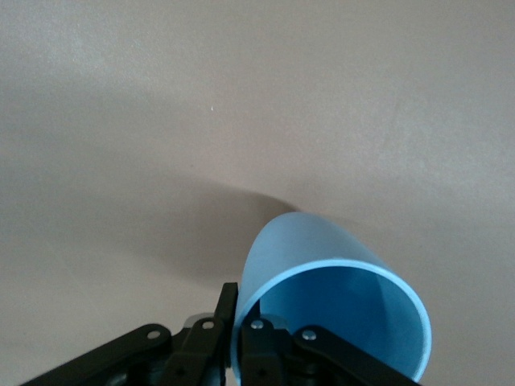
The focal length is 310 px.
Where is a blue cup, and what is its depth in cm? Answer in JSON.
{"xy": [365, 299], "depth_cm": 17.4}
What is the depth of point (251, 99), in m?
0.212
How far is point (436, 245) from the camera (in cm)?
23.7
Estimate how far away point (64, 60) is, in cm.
20.4
